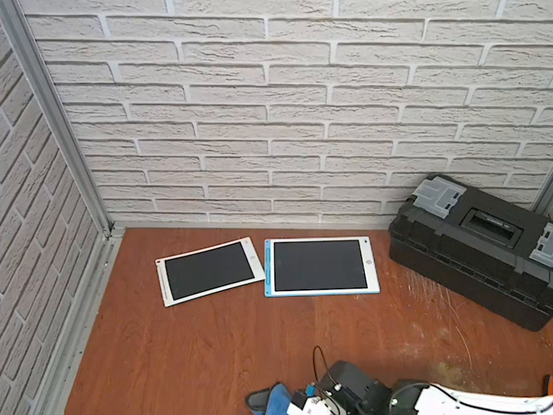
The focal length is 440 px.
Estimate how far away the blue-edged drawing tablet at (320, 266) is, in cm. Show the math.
True size ≈ 29.2 cm
Edge pixels: (263, 268), (377, 265)
Size in pixels = √((377 − 263)² + (268 − 265)²) = 114 px
Depth = focal length × true size / size in pixels = 440 × 29.2 / 114 = 112.7 cm
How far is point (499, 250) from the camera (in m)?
0.952
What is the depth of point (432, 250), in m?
1.023
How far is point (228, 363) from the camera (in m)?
0.969
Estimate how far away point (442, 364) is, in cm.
97.0
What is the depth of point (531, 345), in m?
1.008
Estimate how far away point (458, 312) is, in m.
1.059
